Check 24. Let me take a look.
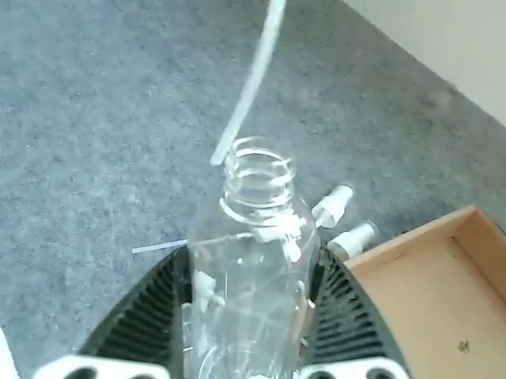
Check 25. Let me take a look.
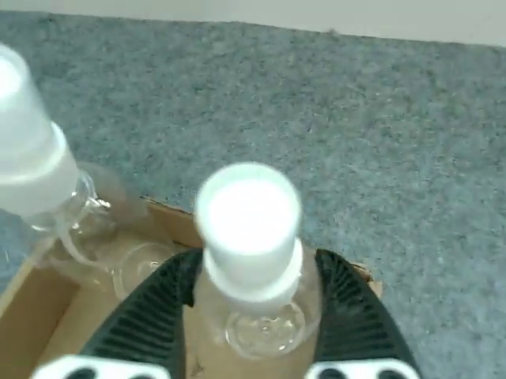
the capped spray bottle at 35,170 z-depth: 8 centimeters.
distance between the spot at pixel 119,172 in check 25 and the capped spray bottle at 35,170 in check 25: 15 centimeters.
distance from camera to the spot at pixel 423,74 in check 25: 26 centimeters.
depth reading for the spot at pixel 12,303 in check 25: 15 centimeters.
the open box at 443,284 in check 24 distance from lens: 29 centimeters.
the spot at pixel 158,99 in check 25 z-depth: 26 centimeters.
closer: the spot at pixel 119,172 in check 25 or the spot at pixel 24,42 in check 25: The spot at pixel 119,172 in check 25.
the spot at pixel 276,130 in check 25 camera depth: 24 centimeters.
